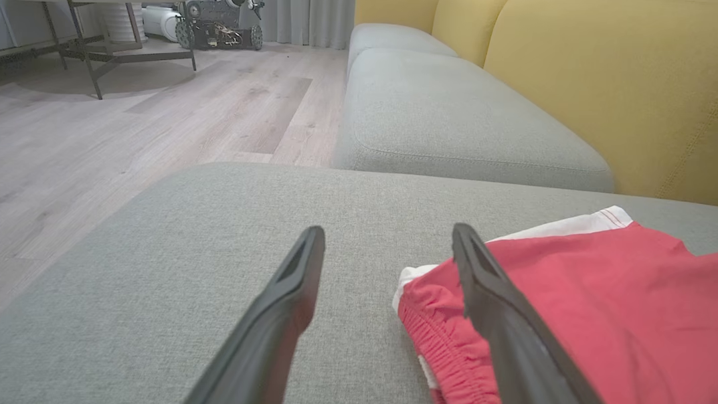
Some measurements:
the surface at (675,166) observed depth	55.0 centimeters.
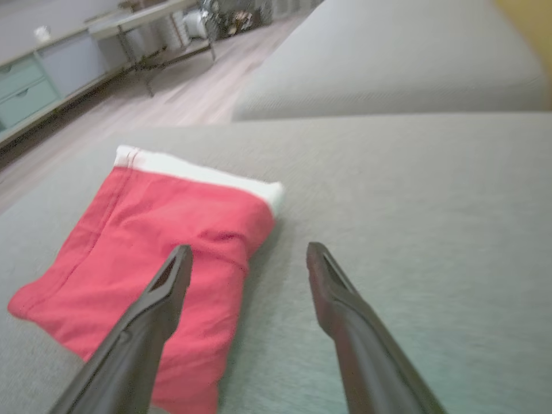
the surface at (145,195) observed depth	20.9 centimeters.
